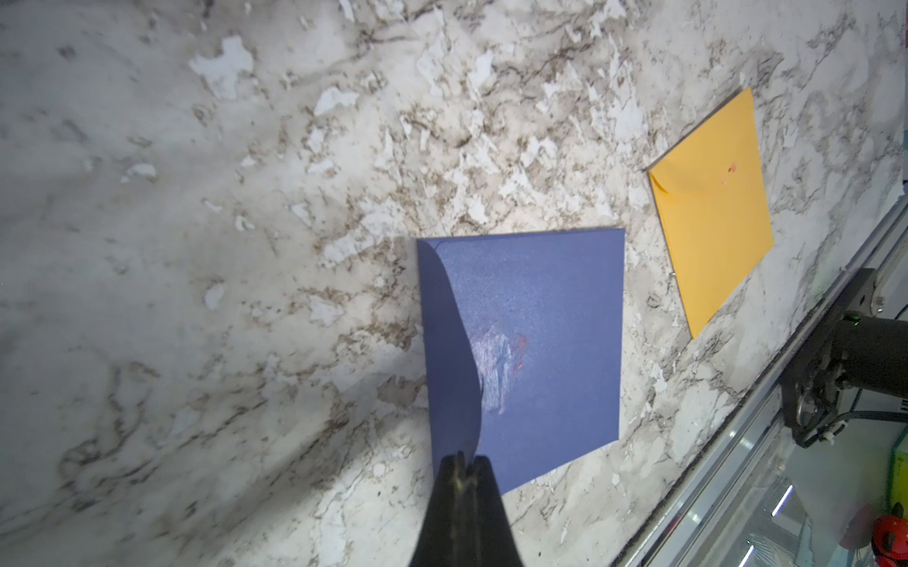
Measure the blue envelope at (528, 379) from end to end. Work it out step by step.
Physical size ≈ 10.6 cm
Edge pixels: (520, 234), (534, 477)
Size in the image = √((534 - 520)² + (477 - 234)²) = 243 px
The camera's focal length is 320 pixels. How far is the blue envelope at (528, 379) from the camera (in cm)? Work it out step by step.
Depth = focal length · physical size / size in the image = 320 · 10.6 / 243 = 14.0 cm
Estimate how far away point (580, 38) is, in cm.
14.0
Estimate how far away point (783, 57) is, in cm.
22.3
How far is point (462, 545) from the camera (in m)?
0.065
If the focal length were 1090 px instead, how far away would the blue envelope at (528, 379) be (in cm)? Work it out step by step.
Depth = focal length · physical size / size in the image = 1090 · 10.6 / 243 = 47.5 cm
